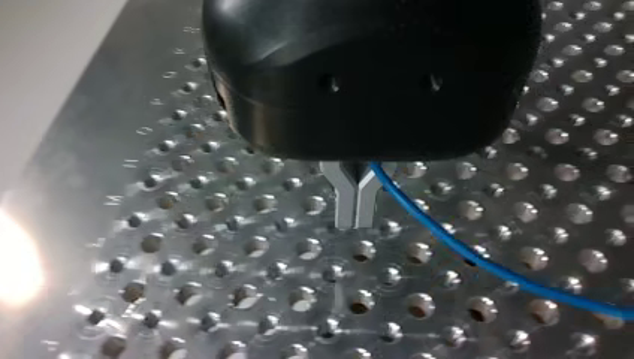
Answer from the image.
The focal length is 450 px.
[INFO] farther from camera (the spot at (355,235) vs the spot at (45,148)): The spot at (45,148).
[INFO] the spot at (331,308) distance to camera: 0.155 meters.
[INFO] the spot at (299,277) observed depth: 0.163 meters.
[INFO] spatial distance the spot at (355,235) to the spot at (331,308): 0.030 meters.
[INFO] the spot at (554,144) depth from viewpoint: 0.193 meters.
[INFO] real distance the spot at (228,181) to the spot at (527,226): 0.120 meters.
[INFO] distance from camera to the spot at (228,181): 0.192 meters.
